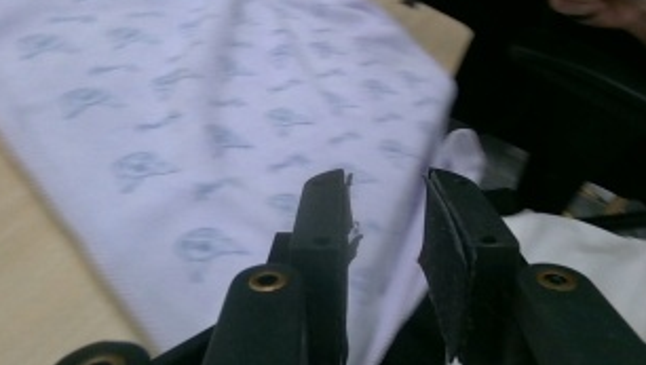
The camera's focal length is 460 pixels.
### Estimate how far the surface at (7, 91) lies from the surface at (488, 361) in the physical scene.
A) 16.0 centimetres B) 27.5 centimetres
B)

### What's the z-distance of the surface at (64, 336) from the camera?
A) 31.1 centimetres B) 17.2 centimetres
B)

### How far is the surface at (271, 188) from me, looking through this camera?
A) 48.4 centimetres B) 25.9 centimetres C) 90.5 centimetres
B)

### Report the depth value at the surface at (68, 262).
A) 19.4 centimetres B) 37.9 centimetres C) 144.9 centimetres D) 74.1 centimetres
A)

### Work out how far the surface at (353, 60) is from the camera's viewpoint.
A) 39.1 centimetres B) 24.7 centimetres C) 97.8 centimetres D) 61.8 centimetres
A)

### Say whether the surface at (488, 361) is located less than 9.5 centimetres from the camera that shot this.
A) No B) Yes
B)

